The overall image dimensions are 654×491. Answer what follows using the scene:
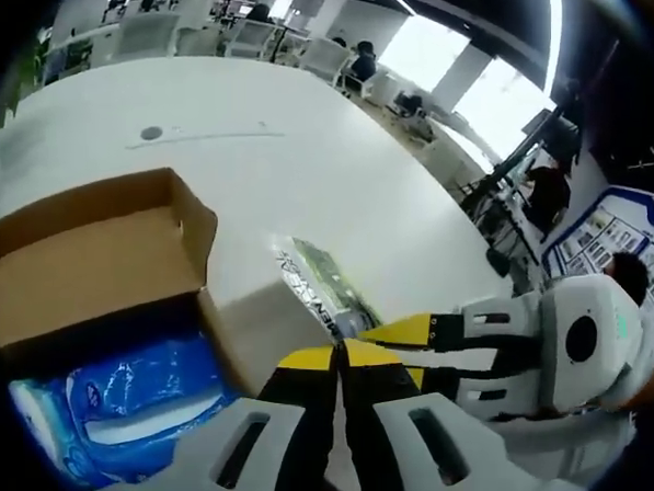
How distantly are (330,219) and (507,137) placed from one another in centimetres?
479.8

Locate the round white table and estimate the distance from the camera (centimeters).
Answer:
(257, 151), 33.5 centimeters

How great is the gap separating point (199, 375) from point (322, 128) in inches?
20.24

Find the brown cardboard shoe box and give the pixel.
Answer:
(93, 261)

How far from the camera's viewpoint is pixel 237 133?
34.0cm

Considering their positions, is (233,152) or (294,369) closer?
(294,369)

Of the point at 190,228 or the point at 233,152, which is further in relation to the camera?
the point at 233,152

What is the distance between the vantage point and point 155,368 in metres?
0.092

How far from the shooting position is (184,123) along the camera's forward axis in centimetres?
30.0

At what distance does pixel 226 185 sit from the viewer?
0.269 m

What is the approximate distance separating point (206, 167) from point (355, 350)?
0.289 meters

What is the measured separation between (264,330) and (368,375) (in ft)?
0.467

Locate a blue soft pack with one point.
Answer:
(137, 398)

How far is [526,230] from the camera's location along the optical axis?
576mm

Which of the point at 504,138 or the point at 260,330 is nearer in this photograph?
the point at 260,330

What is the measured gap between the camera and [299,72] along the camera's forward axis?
76.2cm

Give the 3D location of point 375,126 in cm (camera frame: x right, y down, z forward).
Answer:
(15.4, -38.5, 67.3)

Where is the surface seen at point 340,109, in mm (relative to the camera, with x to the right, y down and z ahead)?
(39, -425, 637)

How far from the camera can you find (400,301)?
0.937 feet

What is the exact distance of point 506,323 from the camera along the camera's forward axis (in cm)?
10.5
